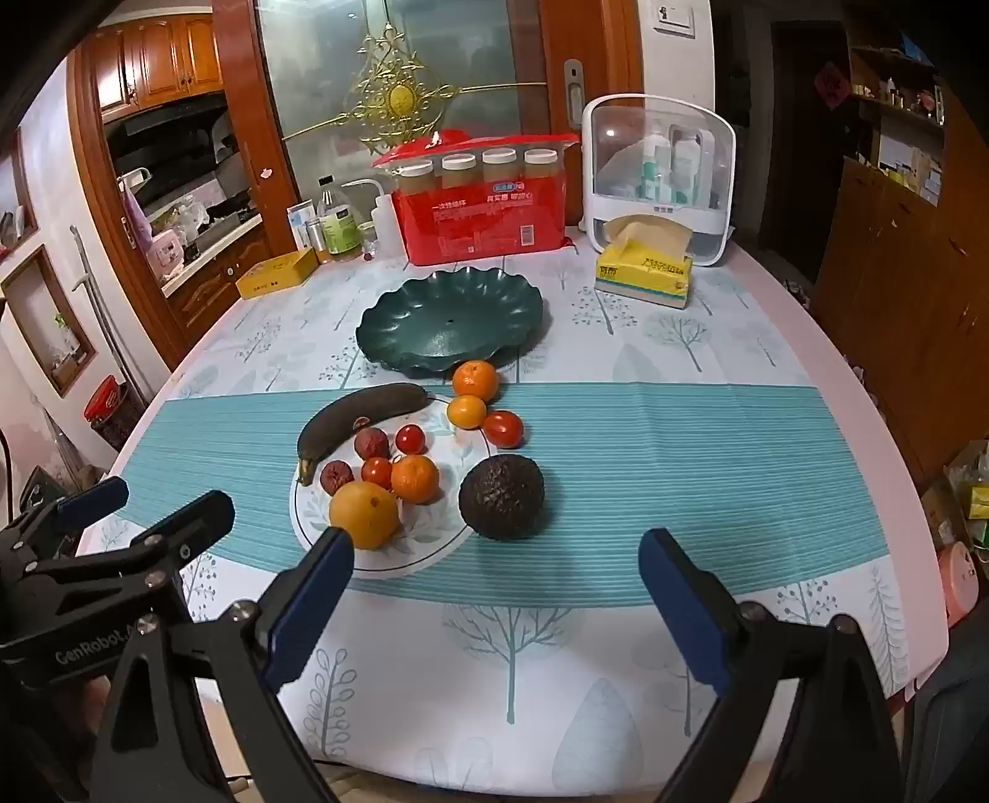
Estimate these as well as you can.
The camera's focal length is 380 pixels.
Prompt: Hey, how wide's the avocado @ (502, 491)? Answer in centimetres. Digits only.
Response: 6

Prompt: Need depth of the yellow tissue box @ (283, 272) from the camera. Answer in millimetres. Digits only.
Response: 653

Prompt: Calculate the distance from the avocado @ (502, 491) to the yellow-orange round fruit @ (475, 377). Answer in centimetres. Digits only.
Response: 14

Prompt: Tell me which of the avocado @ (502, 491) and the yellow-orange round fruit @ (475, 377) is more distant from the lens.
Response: yellow-orange round fruit

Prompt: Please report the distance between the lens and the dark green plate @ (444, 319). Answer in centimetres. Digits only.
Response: 49

